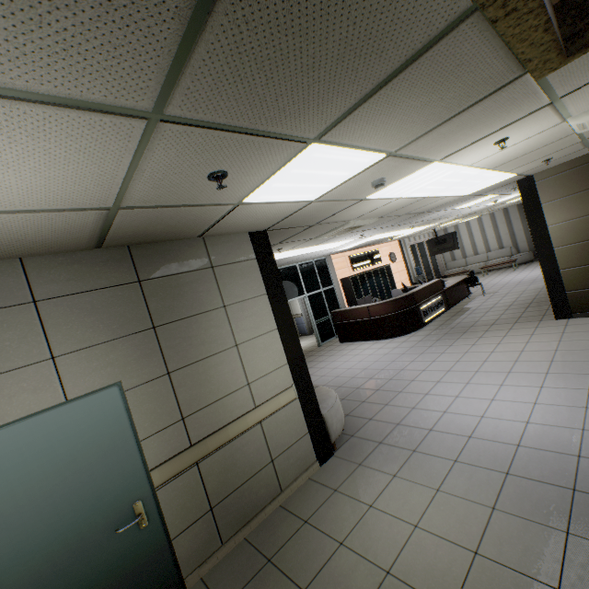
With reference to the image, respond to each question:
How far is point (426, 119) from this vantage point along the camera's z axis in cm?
209

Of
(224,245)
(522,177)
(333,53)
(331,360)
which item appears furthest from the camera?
(331,360)

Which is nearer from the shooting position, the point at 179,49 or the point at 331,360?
the point at 179,49

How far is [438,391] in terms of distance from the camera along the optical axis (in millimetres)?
5051

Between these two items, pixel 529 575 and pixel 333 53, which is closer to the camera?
pixel 333 53

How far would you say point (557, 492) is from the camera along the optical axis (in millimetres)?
2615

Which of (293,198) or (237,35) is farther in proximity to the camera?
(293,198)

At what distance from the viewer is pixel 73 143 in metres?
1.28

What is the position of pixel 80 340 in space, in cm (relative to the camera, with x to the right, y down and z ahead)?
(-188, 40, 258)

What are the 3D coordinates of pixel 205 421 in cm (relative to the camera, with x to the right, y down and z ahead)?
(-95, 136, 314)

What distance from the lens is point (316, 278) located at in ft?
38.5

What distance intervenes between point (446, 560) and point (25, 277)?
410 cm

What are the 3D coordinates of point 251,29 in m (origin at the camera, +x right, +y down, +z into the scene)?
(-0.14, -0.90, 1.00)

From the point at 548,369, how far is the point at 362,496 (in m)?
3.76

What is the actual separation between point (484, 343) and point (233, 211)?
6.40 m

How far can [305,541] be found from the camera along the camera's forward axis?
9.48 feet

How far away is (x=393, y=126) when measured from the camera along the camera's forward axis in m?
2.05

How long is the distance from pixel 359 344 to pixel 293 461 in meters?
6.39

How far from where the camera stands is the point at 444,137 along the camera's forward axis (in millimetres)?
2568

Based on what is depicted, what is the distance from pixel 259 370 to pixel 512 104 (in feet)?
11.5

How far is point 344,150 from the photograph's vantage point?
2.21 m

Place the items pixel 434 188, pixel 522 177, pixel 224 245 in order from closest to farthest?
pixel 224 245 < pixel 434 188 < pixel 522 177

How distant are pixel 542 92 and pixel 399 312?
23.9 ft
